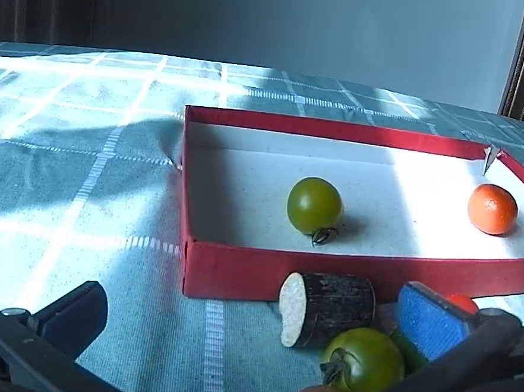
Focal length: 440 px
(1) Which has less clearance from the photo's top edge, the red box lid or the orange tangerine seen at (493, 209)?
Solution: the orange tangerine
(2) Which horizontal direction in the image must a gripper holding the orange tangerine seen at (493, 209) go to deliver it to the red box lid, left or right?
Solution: left
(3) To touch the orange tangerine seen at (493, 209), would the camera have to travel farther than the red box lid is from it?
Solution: yes
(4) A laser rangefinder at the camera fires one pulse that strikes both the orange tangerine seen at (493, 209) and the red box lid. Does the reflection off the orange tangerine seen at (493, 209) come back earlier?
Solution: no
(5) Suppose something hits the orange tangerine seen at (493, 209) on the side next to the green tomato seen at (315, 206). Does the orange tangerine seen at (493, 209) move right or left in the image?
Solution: right
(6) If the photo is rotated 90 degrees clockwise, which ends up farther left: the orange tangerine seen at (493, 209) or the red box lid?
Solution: the red box lid
